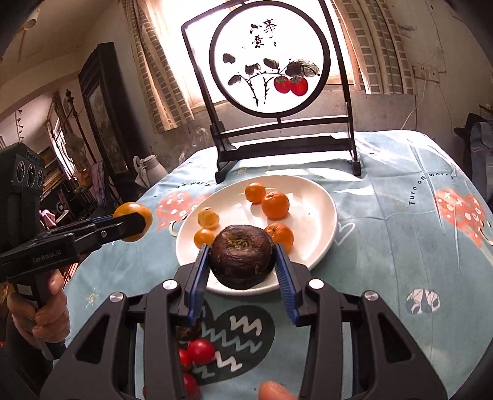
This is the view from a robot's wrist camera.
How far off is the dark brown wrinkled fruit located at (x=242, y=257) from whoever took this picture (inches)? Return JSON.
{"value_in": 4.0}
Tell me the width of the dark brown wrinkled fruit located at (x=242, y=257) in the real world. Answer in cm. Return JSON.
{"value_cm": 3.9}
